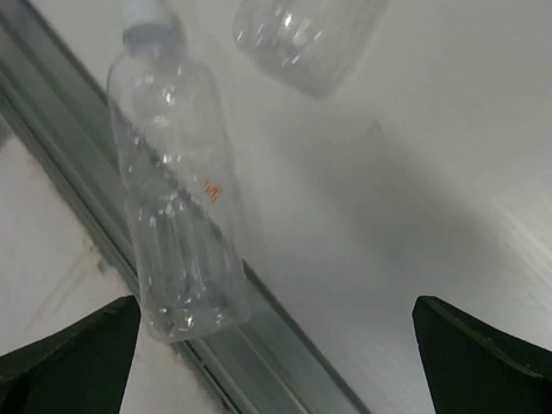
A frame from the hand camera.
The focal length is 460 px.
Estimate the distance from the camera to pixel (429, 152).

Roughly 25.5 cm from the viewpoint.

Estimate the distance from the camera to pixel (28, 129).

Roughly 38.3 cm from the viewpoint.

Estimate the distance from the camera to pixel (423, 261).

Roughly 25.2 cm from the viewpoint.

Estimate the distance from the camera to pixel (282, 118).

Roughly 29.2 cm from the viewpoint.

Estimate the distance from the camera to pixel (484, 194).

Roughly 24.2 cm from the viewpoint.

